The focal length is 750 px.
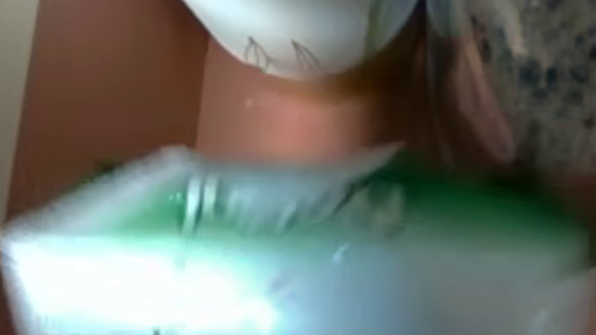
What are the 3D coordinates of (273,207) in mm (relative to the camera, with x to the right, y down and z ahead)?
(-2, 3, 63)

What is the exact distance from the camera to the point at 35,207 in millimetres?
113

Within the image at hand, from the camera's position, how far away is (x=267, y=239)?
0.200 feet

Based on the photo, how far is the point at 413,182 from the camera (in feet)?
0.22

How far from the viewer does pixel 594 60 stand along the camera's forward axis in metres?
0.07

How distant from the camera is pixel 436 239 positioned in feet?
0.20

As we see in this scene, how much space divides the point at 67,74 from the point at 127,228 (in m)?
0.07

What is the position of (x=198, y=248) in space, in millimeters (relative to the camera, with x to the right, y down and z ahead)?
(-8, 7, 61)

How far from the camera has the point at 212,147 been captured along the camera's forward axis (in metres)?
0.19

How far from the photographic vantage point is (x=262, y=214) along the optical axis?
63mm

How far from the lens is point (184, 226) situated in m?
0.06

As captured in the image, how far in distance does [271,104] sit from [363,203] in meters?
0.12

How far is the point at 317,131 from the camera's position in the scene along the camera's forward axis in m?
0.18

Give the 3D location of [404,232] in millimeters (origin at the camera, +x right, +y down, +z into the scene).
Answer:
(9, 5, 61)

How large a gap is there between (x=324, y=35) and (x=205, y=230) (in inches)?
2.94
